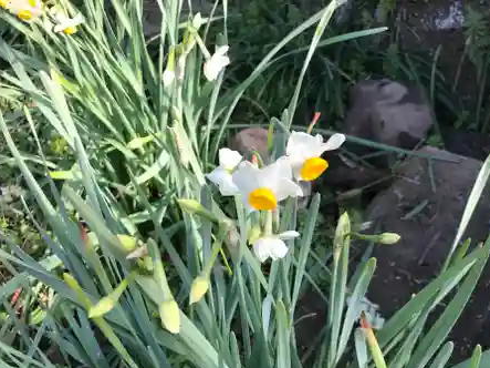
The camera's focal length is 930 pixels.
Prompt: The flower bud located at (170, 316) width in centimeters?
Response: My estimate is 0.9 centimeters.

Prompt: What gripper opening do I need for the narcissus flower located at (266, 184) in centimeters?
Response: It measures about 2.9 centimeters.

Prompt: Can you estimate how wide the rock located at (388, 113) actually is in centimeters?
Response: About 8.4 centimeters across.

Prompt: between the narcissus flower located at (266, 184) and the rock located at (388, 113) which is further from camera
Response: That's the rock.

